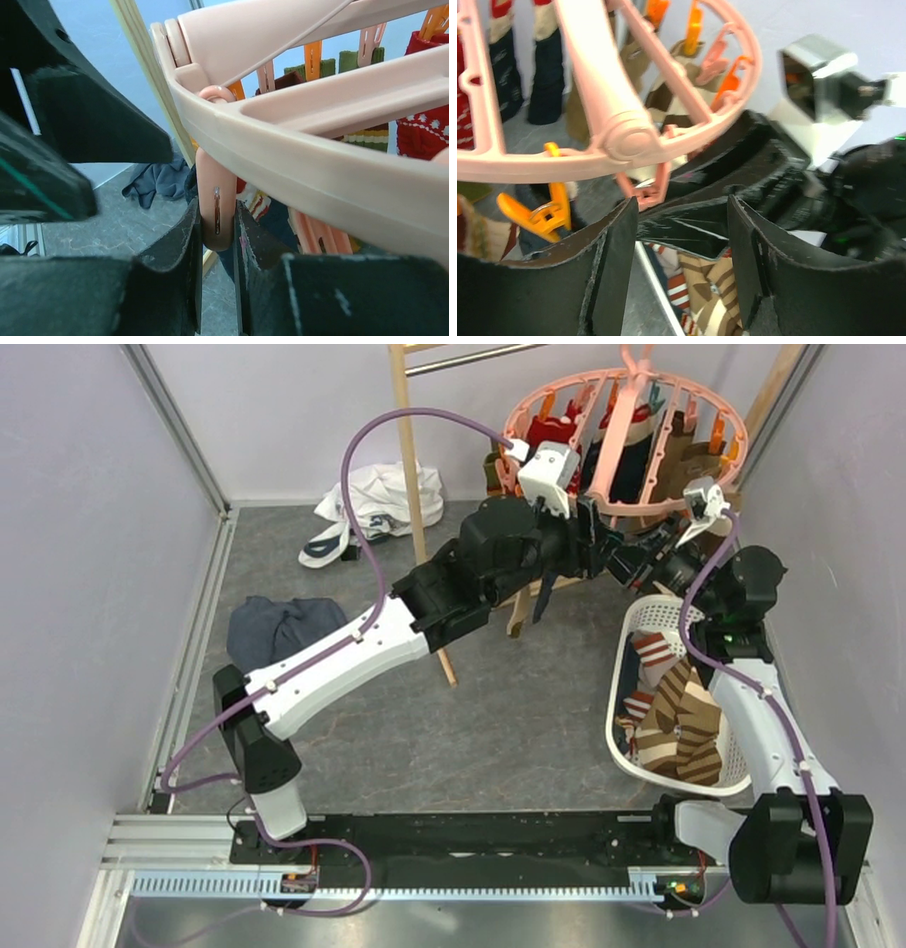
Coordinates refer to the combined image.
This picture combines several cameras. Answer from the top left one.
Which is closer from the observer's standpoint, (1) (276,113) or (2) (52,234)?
(1) (276,113)

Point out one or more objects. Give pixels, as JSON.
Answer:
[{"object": "hanger", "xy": [294, 161]}]

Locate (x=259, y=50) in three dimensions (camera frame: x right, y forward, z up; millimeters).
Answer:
(22, 161, 70)

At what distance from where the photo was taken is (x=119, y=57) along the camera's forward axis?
0.783 m

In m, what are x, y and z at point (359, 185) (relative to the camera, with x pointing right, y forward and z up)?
(0.033, 0.065, -0.004)

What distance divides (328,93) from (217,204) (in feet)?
0.215

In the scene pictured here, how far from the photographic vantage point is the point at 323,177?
0.234 feet

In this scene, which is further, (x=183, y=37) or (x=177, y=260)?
(x=183, y=37)

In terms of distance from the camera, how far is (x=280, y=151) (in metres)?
0.078

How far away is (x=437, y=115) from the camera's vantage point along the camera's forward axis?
29.8 cm

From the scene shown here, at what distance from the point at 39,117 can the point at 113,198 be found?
2.185 feet

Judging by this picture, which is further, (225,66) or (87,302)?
(225,66)

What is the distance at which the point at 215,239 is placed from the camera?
0.130m

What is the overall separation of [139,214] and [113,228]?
0.228 feet

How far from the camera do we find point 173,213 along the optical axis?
2.128 ft

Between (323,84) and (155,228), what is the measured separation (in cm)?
58.3

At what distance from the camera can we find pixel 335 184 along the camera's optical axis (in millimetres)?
70

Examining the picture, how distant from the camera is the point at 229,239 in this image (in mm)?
131
